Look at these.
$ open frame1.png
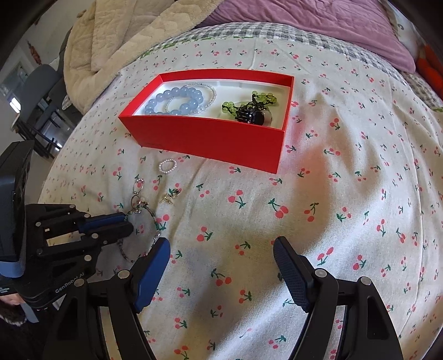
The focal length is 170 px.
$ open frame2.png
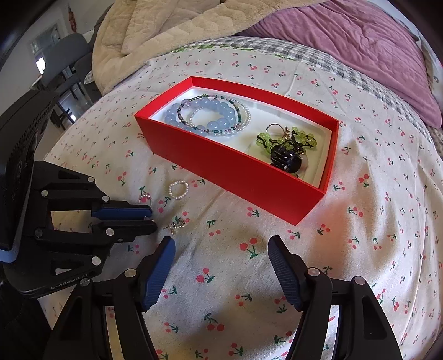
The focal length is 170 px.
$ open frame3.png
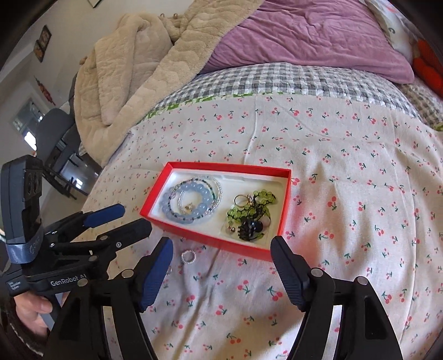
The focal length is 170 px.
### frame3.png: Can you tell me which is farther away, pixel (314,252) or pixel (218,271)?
Pixel (218,271)

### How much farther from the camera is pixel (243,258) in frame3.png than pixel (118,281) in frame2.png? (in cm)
13.0 cm

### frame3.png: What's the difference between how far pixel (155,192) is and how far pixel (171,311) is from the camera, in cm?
5.2 cm

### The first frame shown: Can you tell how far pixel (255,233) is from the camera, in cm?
13.4 cm

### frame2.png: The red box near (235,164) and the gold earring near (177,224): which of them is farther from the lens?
The gold earring

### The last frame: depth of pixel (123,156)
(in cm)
45.7 cm

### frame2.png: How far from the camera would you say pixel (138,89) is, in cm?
27.7 cm

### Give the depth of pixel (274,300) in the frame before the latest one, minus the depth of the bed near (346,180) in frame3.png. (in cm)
-7.9 cm

